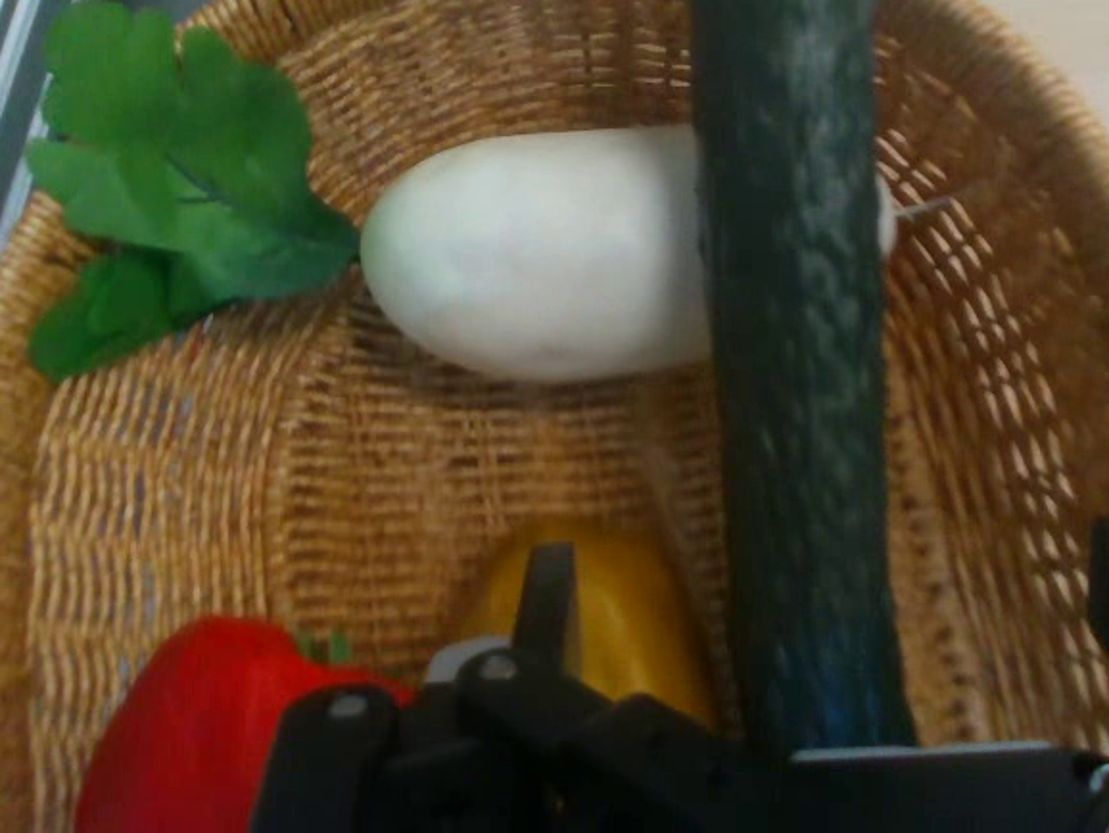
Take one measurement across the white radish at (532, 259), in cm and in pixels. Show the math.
True span: about 5.9 cm
Endpoints: (524, 134), (540, 381)
Span in pixels = sqrt((540 - 524)^2 + (381 - 134)^2) = 248 px
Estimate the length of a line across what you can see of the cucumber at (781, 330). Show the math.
True span: about 3.4 cm
Endpoints: (713, 334), (882, 325)
Span in pixels = sqrt((882 - 713)^2 + (334 - 325)^2) = 169 px
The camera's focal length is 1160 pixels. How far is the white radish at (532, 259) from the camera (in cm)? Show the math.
Depth = focal length * true span / span in pixels = 1160 * 5.9 / 248 = 27.6 cm
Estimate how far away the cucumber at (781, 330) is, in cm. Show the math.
Depth = focal length * true span / span in pixels = 1160 * 3.4 / 169 = 23.3 cm
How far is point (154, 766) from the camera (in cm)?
23.7
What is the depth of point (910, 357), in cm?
29.9
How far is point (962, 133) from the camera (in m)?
0.271
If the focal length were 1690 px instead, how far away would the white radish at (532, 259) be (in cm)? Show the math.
Depth = focal length * true span / span in pixels = 1690 * 5.9 / 248 = 40.2 cm
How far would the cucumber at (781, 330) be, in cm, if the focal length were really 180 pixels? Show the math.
Depth = focal length * true span / span in pixels = 180 * 3.4 / 169 = 3.6 cm
